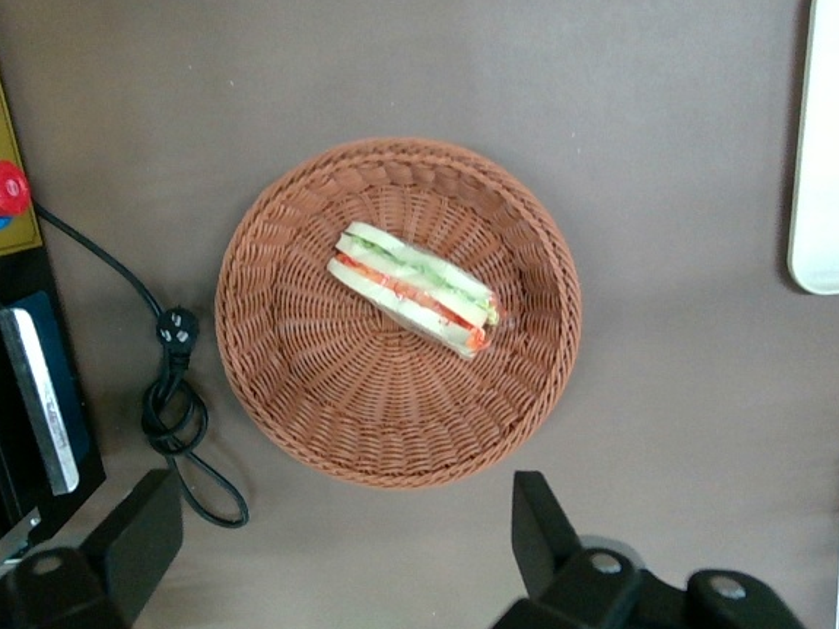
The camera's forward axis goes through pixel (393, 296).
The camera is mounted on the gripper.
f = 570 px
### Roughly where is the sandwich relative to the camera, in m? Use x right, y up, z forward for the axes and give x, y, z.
(0.025, 0.001, 0.399)

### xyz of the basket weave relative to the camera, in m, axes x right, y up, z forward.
(-0.023, -0.096, 0.518)

